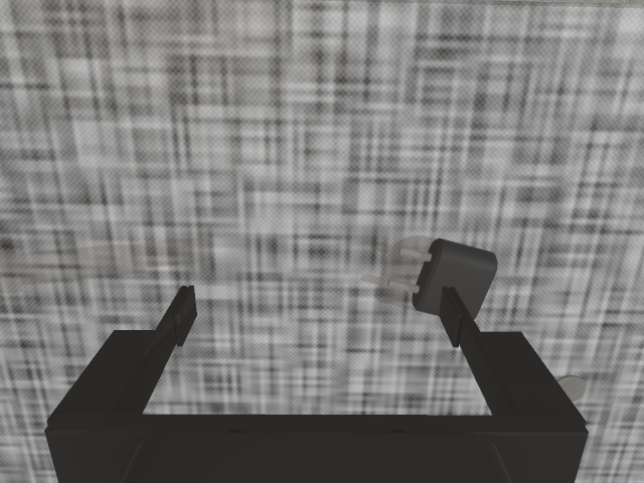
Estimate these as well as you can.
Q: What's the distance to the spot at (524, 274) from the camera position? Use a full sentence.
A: In this image, the depth of the spot at (524, 274) is roughly 26 centimetres.
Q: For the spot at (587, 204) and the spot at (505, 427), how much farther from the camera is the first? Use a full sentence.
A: Compared with the spot at (505, 427), the spot at (587, 204) is farther from the lens by 14 centimetres.
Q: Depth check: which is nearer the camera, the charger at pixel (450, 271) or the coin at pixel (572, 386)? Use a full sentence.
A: Weighing the charger at pixel (450, 271) against the coin at pixel (572, 386) for camera distance, the nearer is the charger.
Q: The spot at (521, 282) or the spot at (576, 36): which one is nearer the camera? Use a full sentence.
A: The spot at (521, 282) and the spot at (576, 36) differ in depth, and the closer of them is the spot at (576, 36).
